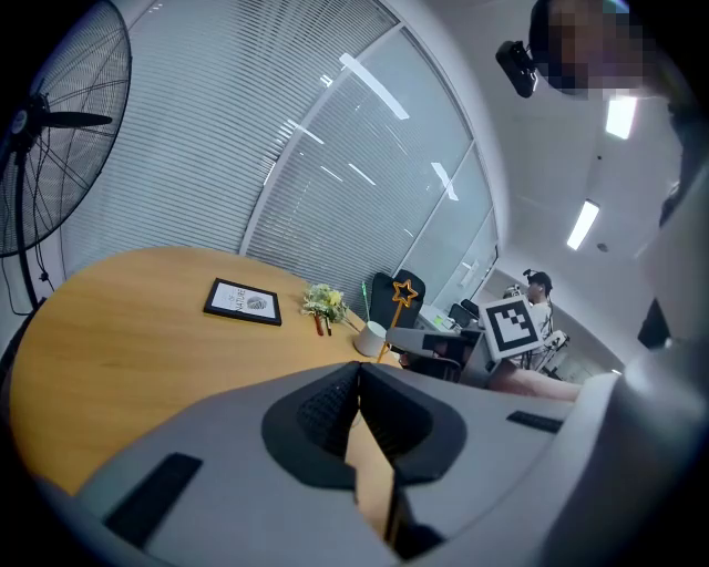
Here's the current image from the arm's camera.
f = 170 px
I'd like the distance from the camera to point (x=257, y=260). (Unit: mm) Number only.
769

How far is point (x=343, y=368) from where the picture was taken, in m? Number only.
0.098

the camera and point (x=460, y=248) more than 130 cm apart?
Yes.

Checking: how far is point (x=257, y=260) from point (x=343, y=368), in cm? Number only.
84.6

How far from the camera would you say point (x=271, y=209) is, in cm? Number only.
69.0

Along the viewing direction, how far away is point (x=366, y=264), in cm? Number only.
116.3

